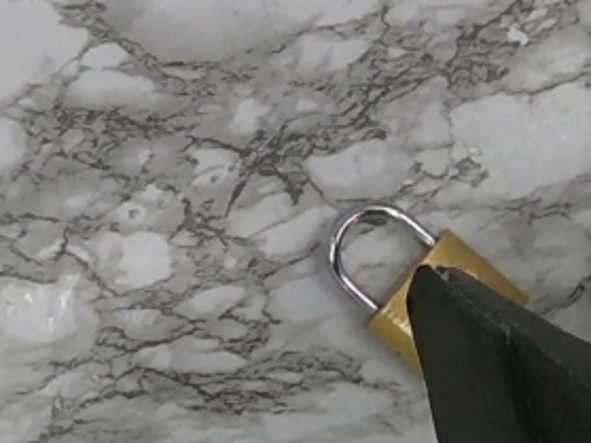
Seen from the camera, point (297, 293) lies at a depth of 32.0cm.
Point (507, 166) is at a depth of 33.2cm.
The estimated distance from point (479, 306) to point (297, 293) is 19.9cm.
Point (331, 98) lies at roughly 32.7cm from the camera.
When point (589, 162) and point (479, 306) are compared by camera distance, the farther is point (589, 162).
